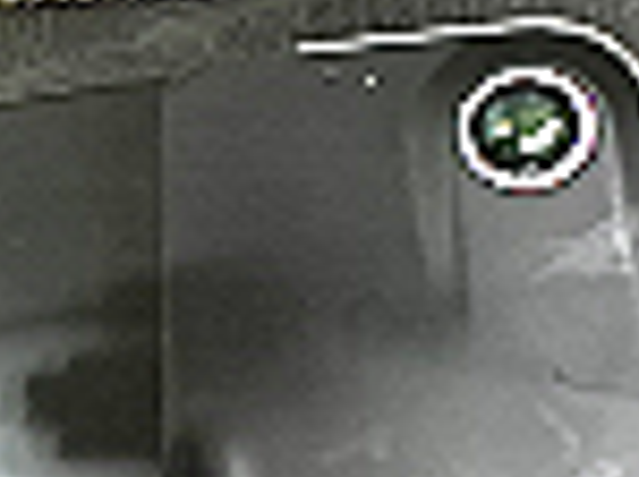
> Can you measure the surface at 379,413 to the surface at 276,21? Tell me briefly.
Roughly 406 mm in a straight line.
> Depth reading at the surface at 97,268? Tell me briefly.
Somewhere near 421 mm.
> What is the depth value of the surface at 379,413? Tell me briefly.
The surface at 379,413 sits about 360 mm away.
